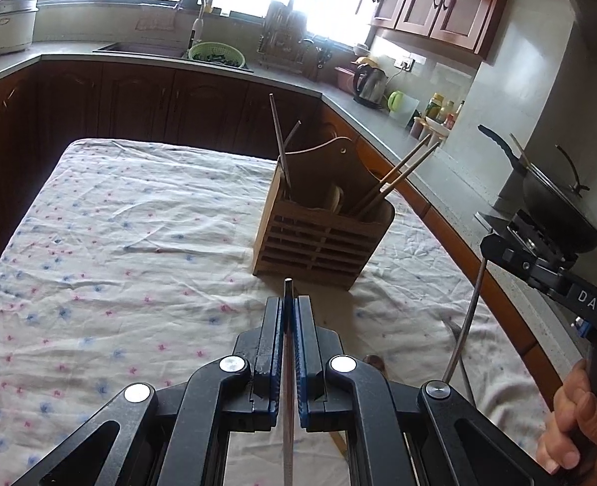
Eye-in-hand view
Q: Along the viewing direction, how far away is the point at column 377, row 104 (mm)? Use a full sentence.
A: The distance between the lens and the point at column 377, row 104 is 1538 millimeters.
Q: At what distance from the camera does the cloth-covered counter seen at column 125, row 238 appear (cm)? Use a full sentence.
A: The cloth-covered counter seen at column 125, row 238 is at a depth of 36.0 centimeters.
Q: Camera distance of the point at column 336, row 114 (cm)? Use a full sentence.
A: The point at column 336, row 114 has a depth from the camera of 126.0 centimeters.
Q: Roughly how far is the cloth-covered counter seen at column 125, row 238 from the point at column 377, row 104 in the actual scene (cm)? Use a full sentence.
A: From the cloth-covered counter seen at column 125, row 238 to the point at column 377, row 104 it is 154.8 centimeters.
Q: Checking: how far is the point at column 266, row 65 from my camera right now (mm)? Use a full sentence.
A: Looking through the camera, the point at column 266, row 65 is about 1568 millimeters away.
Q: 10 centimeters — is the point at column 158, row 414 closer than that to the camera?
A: yes
